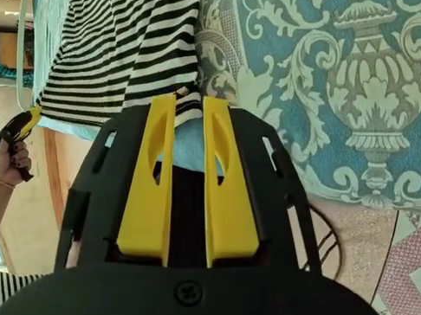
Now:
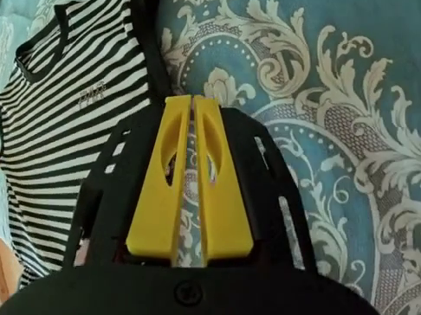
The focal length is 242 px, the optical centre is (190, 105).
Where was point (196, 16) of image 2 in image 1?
out of view
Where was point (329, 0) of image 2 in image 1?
out of view
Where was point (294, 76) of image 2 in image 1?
out of view
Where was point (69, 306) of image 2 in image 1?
on the gripper
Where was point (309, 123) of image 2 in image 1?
out of view
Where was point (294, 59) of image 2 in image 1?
out of view
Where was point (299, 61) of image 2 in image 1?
out of view
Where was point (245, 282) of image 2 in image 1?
on the gripper
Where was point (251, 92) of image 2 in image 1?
out of view
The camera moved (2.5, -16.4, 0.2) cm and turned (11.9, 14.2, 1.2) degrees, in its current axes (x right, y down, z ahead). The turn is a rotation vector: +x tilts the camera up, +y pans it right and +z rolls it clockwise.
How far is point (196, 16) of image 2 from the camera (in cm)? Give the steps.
In image 1: out of view, so can't triangulate
Estimated depth ≈ 18.6 cm
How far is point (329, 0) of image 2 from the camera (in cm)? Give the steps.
In image 1: out of view, so can't triangulate
Estimated depth ≈ 13.1 cm
